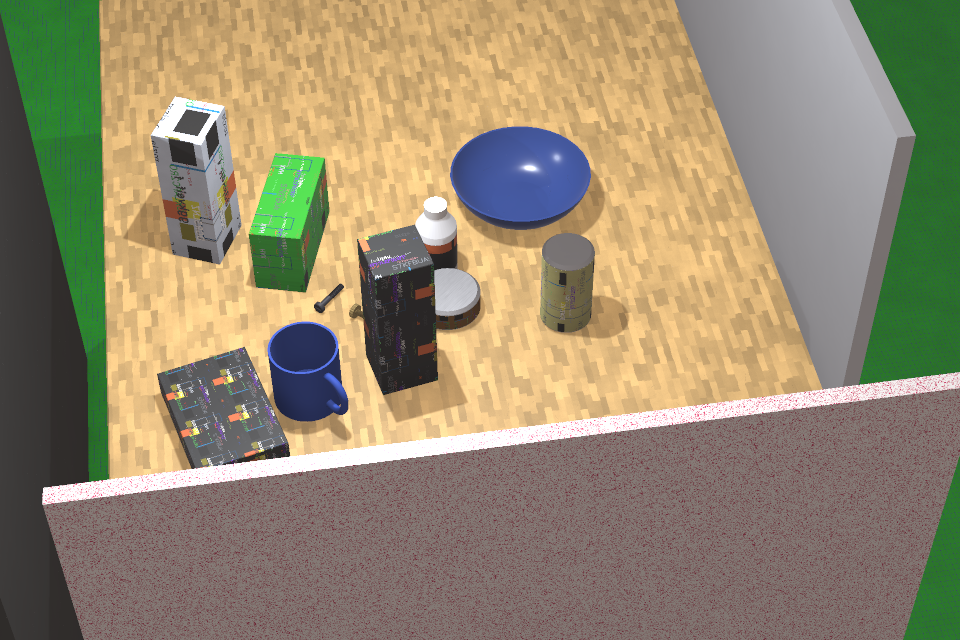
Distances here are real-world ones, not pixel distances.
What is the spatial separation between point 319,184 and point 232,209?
4.89 inches

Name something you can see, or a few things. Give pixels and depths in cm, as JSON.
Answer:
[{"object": "box", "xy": [398, 308], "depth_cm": 211.4}, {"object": "can", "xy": [567, 282], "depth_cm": 221.5}]

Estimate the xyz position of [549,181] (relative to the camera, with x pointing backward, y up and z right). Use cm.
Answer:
(-247.1, 19.2, 9.6)

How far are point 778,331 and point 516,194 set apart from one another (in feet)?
1.375

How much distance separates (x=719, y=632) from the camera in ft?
6.601

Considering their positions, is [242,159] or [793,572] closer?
[793,572]

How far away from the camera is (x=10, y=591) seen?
225.5 centimetres

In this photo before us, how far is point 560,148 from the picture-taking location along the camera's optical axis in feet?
8.094

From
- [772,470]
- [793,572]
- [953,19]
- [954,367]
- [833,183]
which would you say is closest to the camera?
[772,470]

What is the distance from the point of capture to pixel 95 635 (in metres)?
1.826

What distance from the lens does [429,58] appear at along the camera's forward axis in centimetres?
266.8

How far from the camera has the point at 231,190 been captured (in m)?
2.358

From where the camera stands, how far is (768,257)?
2379 millimetres

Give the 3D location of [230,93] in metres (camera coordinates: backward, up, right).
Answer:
(-2.616, 0.332, -0.366)

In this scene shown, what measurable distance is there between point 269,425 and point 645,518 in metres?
0.530

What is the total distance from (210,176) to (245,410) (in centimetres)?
32.1

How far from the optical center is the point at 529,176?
8.141 ft

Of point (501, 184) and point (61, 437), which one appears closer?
point (501, 184)
